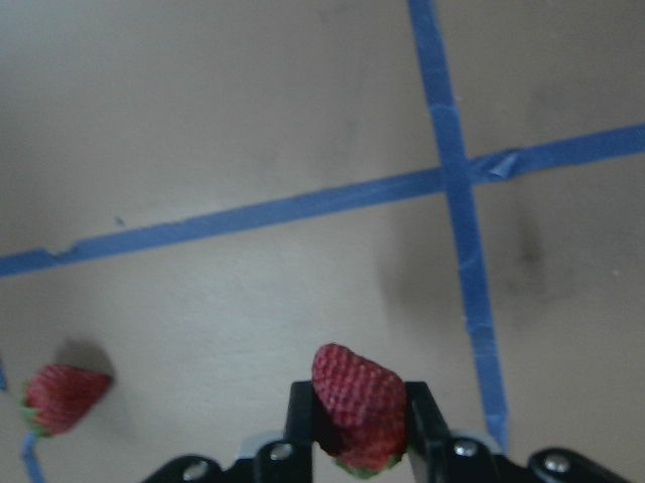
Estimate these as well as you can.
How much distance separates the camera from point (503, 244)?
Around 18.3 cm.
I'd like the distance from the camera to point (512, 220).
Around 18.0 cm.
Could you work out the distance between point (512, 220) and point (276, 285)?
Around 10.0 cm.
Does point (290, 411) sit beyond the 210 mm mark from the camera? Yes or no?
No.
